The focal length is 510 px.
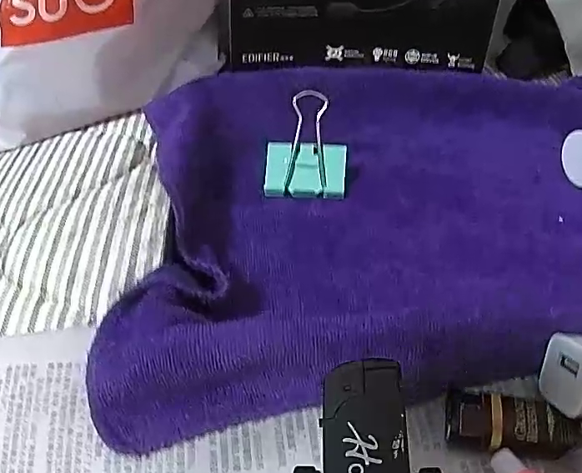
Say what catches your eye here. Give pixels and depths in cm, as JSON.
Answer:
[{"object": "purple towel", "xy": [458, 241], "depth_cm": 24.2}, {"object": "grey-striped sheet", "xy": [23, 241], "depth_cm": 26.1}]

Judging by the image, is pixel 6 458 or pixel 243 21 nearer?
pixel 6 458

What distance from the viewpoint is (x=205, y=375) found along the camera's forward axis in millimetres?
161

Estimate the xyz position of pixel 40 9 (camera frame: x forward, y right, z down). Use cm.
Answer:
(26.3, -15.3, -14.4)

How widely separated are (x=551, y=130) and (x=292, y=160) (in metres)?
0.195

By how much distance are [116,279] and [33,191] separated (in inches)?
4.43

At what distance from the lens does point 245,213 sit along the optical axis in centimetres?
25.9

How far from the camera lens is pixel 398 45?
1.290ft

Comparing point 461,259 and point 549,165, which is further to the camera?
point 549,165

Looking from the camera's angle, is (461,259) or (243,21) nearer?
(461,259)

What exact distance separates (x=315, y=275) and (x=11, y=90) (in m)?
0.247

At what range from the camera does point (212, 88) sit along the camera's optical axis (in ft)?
1.005

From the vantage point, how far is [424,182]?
28.0 cm

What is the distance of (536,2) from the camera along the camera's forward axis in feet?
1.442

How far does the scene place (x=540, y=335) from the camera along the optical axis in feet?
0.555

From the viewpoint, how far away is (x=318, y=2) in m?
0.365

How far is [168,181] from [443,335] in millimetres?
137

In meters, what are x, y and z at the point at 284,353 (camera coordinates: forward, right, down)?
(0.163, -0.002, 0.038)
